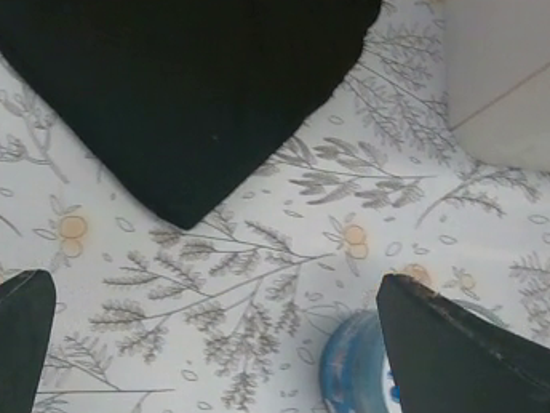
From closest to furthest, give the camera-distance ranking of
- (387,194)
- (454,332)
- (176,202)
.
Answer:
(454,332)
(176,202)
(387,194)

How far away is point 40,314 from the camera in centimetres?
13.9

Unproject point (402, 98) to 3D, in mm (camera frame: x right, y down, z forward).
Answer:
(68, -58, 346)

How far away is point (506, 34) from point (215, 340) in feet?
0.642

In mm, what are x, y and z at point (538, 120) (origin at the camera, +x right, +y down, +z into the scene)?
(123, -40, 305)

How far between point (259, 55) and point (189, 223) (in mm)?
87

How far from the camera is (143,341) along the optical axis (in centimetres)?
28.5

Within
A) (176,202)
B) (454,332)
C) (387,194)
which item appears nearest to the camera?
(454,332)

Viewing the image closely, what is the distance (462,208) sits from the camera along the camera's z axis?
340 millimetres

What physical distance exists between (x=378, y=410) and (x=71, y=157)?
17.9 centimetres

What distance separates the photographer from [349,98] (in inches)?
13.32

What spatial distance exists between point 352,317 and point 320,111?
0.354 ft

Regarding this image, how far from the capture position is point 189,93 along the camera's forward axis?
0.296 meters

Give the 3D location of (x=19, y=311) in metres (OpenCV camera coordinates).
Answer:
(-0.052, 0.021, 0.124)

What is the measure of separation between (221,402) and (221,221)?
0.085m

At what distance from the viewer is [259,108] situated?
301 millimetres

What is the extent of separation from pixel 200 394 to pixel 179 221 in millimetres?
80

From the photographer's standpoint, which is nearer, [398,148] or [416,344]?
[416,344]

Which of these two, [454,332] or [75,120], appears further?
[75,120]

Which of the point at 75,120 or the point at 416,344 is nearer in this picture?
the point at 416,344

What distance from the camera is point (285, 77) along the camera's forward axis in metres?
0.302

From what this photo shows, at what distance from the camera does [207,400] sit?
28.6cm

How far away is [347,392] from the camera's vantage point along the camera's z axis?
0.260m
